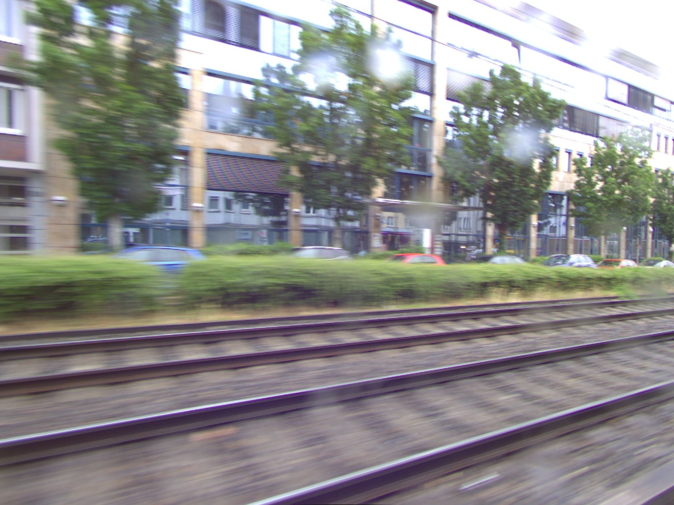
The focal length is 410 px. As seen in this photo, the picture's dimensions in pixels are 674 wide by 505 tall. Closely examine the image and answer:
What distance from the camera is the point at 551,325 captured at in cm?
855

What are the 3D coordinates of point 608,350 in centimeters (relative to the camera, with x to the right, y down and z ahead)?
(432, 151, 651)

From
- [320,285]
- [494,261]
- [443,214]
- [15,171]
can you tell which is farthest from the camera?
[443,214]

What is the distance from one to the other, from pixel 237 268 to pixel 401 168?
59.3 ft

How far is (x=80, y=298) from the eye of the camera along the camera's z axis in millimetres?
6960

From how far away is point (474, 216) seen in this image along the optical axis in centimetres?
2822

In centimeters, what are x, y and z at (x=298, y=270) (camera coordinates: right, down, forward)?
(-80, 37, 882)

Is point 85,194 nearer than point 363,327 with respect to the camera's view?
No

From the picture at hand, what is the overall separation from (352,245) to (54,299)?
17354 mm

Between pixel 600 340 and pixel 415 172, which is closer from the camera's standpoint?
pixel 600 340

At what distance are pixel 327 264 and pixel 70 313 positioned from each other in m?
4.89

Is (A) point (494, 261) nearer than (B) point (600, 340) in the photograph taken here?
No

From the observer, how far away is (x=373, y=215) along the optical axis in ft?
77.3

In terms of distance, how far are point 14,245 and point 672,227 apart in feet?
147

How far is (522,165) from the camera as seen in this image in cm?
2341

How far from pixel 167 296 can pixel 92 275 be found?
187 centimetres

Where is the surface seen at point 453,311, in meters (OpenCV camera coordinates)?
(2.60, 1.25, 9.16)

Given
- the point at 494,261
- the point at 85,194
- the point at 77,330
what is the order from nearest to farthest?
1. the point at 77,330
2. the point at 494,261
3. the point at 85,194

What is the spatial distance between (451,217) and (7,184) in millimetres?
23162

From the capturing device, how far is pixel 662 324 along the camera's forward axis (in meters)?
8.98

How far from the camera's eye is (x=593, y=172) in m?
34.9

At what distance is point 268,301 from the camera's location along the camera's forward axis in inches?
345

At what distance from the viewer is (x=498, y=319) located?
30.9 feet
